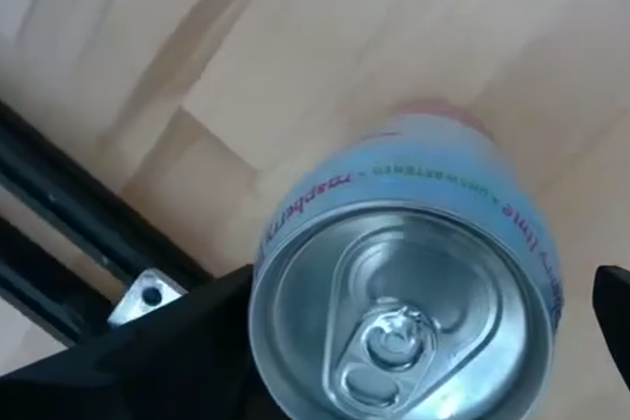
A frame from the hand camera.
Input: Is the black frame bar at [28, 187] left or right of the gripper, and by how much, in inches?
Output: 6.6 left
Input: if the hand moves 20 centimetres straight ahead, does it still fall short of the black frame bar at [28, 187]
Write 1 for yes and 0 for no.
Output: 0
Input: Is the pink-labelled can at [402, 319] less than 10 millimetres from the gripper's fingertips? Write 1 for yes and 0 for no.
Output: 0
